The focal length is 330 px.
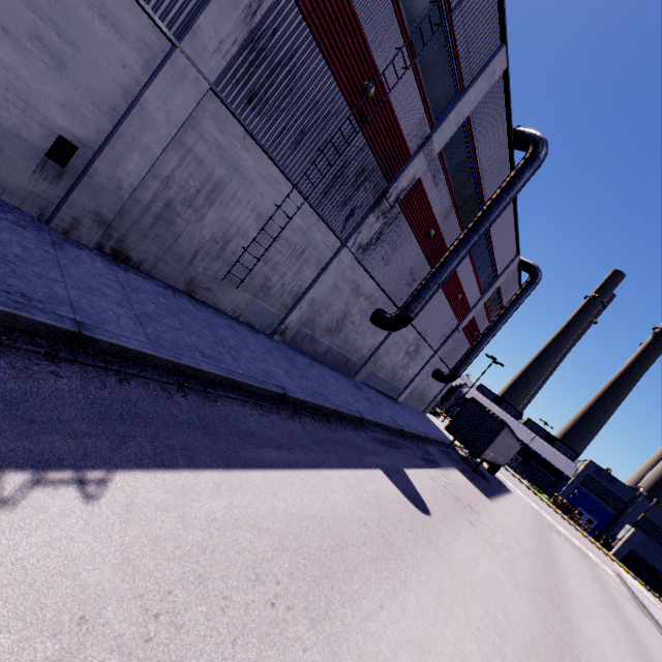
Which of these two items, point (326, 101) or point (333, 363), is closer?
point (326, 101)

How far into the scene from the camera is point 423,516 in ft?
29.5

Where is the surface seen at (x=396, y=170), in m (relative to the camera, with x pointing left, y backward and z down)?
(-2.66, -13.39, -6.51)

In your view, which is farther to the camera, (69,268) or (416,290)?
(416,290)

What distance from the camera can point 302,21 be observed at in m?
8.55

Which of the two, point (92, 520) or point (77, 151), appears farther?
point (77, 151)

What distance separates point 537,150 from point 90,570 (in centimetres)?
2133

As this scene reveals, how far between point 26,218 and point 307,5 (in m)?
8.44

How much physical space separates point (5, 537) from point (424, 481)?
12.0 meters

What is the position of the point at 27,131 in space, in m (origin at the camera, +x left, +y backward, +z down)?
(6.11, -6.66, -4.01)

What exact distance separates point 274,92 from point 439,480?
1502cm

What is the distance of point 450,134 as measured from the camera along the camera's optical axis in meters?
13.9

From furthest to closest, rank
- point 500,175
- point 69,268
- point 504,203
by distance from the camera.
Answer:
point 500,175
point 504,203
point 69,268

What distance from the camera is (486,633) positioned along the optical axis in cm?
606

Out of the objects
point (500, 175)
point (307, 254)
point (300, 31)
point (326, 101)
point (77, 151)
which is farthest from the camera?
point (500, 175)

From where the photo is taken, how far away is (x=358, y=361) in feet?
65.4

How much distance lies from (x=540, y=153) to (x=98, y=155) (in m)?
18.6

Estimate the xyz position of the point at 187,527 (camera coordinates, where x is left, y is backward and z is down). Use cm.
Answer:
(157, -364, 215)

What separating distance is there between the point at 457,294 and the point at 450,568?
62.2ft

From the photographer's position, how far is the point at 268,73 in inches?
344

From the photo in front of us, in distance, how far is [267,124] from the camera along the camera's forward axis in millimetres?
9398

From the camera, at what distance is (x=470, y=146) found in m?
15.4

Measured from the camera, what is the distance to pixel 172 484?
399 cm
